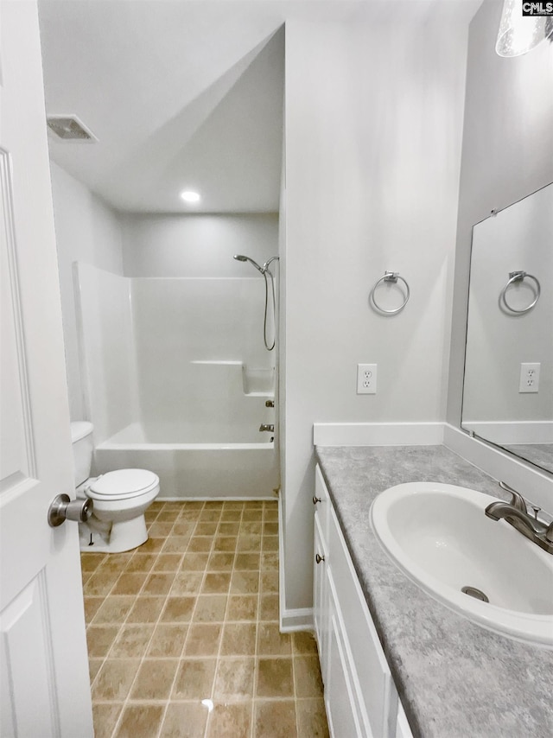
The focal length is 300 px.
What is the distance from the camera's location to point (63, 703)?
70 centimetres

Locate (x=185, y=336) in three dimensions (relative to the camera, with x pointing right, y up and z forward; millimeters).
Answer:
(-920, 327, 3039)

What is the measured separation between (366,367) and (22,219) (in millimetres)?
1127

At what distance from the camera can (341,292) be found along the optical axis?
121 centimetres

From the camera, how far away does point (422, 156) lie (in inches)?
46.1

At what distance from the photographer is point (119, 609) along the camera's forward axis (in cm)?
151

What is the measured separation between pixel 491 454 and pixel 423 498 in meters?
0.31

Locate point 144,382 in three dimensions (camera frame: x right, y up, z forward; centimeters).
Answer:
(-132, -13, 303)

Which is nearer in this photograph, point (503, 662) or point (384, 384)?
point (503, 662)

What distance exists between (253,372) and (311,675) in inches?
88.4

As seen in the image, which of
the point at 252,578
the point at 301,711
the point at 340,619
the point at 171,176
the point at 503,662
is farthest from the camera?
the point at 171,176

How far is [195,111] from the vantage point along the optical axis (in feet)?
5.11

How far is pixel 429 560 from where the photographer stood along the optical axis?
0.80 metres

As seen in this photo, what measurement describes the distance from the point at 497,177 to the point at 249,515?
2.35m

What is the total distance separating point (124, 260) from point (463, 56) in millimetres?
2874

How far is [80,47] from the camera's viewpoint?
1.21m

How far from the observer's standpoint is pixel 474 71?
42.9 inches

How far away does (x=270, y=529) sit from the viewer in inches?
83.0

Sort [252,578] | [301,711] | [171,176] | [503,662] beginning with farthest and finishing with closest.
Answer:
[171,176], [252,578], [301,711], [503,662]

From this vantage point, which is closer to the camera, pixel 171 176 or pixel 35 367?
pixel 35 367

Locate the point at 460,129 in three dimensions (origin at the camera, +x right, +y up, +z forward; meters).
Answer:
(0.71, 0.92, 1.16)

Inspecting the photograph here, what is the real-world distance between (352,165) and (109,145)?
1.58m

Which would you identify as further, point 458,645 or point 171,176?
point 171,176
